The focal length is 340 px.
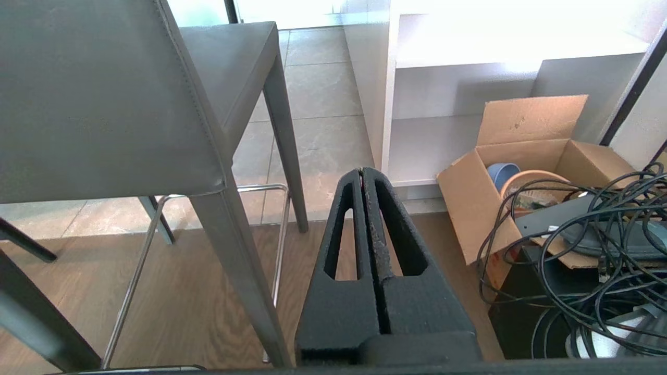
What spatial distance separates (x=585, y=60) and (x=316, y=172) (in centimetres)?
83.2

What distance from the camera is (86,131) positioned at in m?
0.264

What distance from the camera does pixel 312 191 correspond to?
1.103 metres

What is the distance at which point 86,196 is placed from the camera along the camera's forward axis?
312 millimetres

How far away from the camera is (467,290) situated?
0.811 metres

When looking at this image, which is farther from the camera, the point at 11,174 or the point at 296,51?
the point at 296,51

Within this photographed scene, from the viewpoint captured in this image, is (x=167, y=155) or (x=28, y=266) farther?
(x=28, y=266)

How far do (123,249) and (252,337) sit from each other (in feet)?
1.615

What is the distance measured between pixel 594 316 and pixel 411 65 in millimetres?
550

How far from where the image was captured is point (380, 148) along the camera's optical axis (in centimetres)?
89.8

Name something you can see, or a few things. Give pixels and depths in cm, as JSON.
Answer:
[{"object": "grey stool", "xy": [104, 98], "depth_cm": 24.7}]

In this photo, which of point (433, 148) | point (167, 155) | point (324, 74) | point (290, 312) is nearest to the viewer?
point (167, 155)

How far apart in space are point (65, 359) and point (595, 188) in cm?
104.5

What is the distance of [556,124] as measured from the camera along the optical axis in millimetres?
801

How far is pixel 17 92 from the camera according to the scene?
242 mm

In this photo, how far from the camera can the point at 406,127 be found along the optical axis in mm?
1125

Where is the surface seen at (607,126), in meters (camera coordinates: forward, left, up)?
(0.820, -0.673, 0.155)

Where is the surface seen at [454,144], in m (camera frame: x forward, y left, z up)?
(1.031, -0.365, 0.136)
